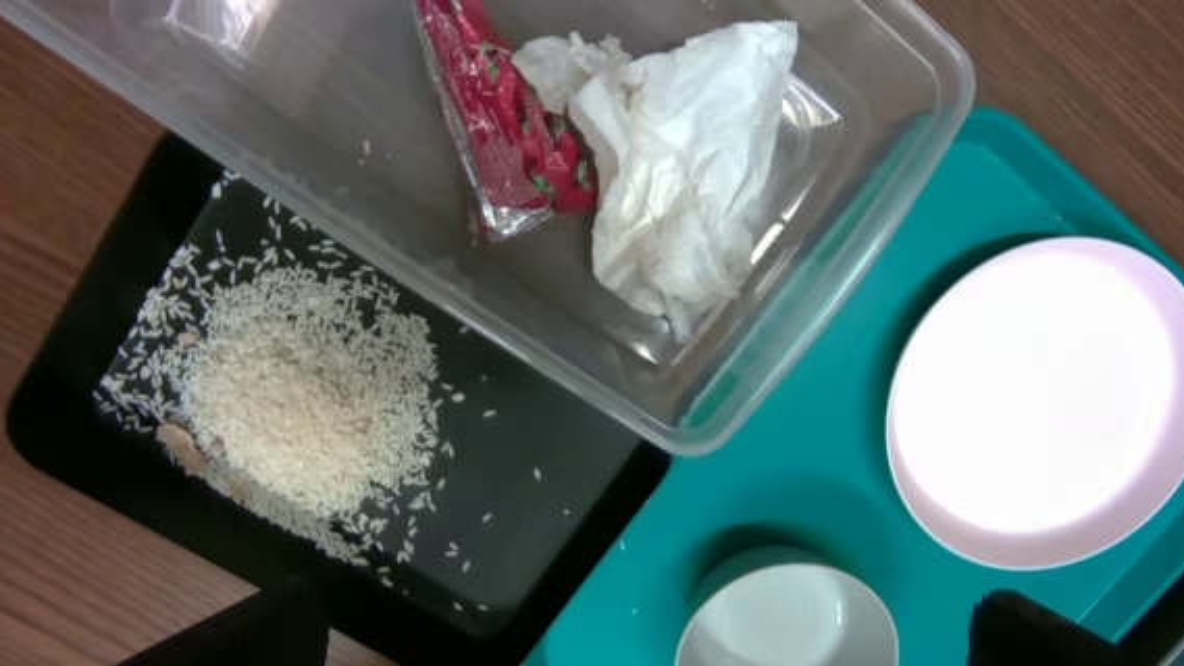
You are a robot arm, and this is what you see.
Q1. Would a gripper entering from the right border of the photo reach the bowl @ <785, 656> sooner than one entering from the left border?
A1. Yes

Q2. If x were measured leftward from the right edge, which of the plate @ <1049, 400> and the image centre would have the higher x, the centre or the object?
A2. The centre

